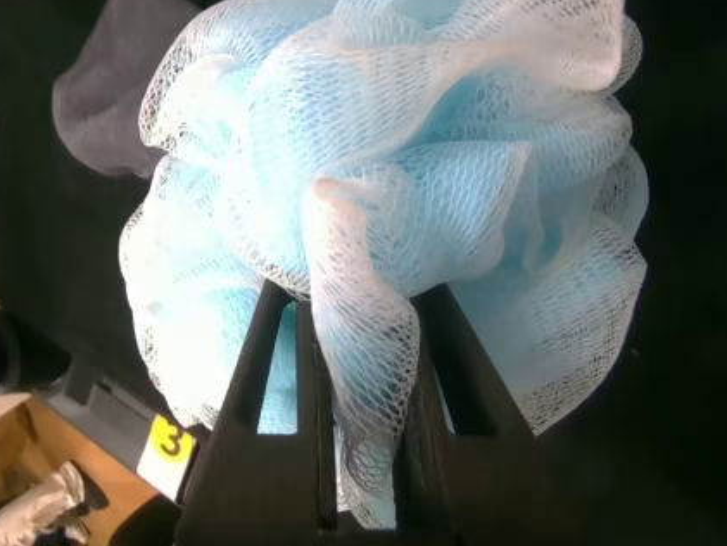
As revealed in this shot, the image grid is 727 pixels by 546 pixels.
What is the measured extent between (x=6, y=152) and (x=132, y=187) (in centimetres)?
12.8

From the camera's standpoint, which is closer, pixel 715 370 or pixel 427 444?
pixel 427 444

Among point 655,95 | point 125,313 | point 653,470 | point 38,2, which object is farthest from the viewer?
point 125,313

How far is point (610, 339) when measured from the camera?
4.83 inches

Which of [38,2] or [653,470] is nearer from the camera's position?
[653,470]

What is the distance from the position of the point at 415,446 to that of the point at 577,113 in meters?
0.068

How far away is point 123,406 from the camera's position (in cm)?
53.2

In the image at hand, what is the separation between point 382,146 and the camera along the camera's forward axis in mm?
96

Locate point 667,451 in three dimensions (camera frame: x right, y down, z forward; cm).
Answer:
(12.5, 7.4, 24.4)

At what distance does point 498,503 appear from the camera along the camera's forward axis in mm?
73

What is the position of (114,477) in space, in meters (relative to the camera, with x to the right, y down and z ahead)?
(-1.139, 0.939, 2.444)

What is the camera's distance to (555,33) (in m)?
0.104

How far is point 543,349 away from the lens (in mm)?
122

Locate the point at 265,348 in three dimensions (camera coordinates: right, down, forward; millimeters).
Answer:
(-17, 13, 96)

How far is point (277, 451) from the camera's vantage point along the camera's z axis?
77mm

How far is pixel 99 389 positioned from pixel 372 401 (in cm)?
53.1

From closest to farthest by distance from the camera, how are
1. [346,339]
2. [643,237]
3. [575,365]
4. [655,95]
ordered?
[346,339], [575,365], [655,95], [643,237]

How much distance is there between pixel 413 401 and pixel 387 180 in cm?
3.6

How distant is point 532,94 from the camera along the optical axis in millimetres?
106

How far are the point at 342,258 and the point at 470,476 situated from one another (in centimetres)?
3.6

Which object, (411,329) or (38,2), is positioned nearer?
(411,329)

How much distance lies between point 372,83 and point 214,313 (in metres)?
0.061

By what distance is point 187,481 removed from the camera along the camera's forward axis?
1.679 ft
